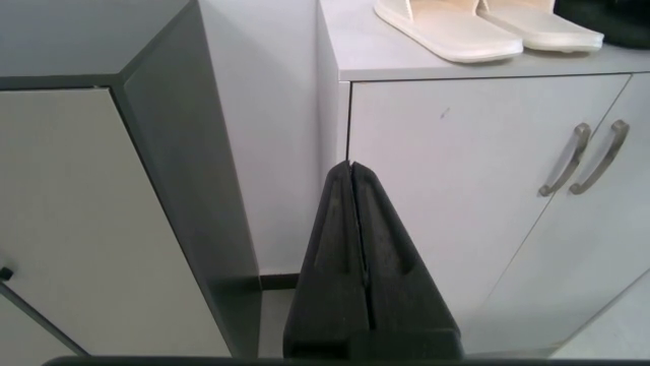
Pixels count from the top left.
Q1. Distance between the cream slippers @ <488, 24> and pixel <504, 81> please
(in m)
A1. approx 0.058m

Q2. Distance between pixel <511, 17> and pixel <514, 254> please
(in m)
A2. approx 0.284m

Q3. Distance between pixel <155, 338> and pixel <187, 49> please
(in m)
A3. approx 0.425m

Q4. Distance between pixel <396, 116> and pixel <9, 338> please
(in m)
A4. approx 0.614m

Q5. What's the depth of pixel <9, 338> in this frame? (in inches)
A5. 18.5in from the camera.

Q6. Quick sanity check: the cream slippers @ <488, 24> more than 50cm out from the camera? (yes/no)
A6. No.

